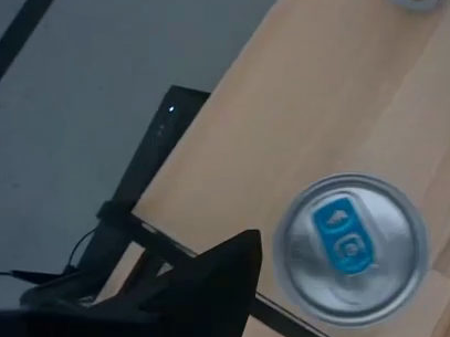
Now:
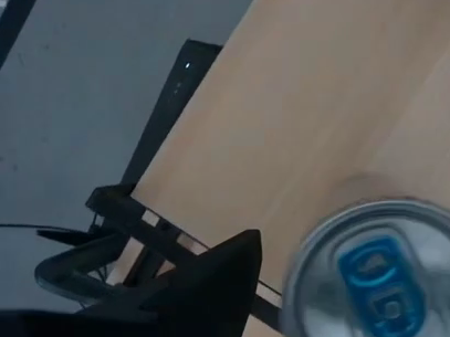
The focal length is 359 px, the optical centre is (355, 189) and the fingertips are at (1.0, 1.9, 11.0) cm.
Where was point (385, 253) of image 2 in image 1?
[345, 210]
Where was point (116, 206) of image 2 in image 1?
[120, 216]
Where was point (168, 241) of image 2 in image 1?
[167, 246]
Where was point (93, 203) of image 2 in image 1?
[102, 213]
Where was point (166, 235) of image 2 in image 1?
[162, 244]
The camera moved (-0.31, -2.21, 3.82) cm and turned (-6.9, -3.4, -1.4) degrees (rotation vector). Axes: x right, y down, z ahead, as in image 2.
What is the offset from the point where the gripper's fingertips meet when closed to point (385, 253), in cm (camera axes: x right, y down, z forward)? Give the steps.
Same point in image 1: (345, 210)
Lens distortion: small
Without the rotation = (345, 210) rotated by (6.9, 3.4, 1.4) degrees = (366, 167)
Shift in y = 167 - 253 = -86 px
Pixels from centre = 167 - 189 = -22 px
Depth = (focal length × move down - pixels from centre × move ahead) / shift = (359 × (-2.21) - (-22) × 3.82) / (-86) = (-793.39 - (-84.04)) / (-86) = -709.35 / (-86) = 8.2 cm
Right of the camera = (x - centre x) × depth / focal length = (385 - 355) × 8.2 / 359 = 0.7 cm
Down from the camera = (y - centre y) × depth / focal length = (253 - 189) × 8.2 / 359 = 1.5 cm
Offset = (right, down, depth) - fingertips = (0.7, 1.5, 8.2) - (1.0, 1.9, 11.0) = (-0.3, -0.4, -2.8) cm
Between the fingers? maybe
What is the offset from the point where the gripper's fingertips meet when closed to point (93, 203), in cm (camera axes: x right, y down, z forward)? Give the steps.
Same point in image 1: (102, 213)
Lens distortion: small
Without the rotation = (102, 213) rotated by (6.9, 3.4, 1.4) degrees = (133, 164)
Shift in x = 133 - 93 = 40 px
Pixels from centre = 133 - 355 = -222 px
Depth = (focal length × move right - pixels from centre × move ahead) / shift = (359 × (-0.31) - (-222) × 3.82) / 40 = (-111.29 - (-848.04)) / 40 = 736.75 / 40 = 18.4 cm
Right of the camera ≈ -13.6 cm
Down from the camera ≈ 0.7 cm
Offset = (right, down, depth) - fingertips = (-13.6, 0.7, 18.4) - (1.0, 1.9, 11.0) = (-14.6, -1.2, 7.4) cm
Between the fingers? no
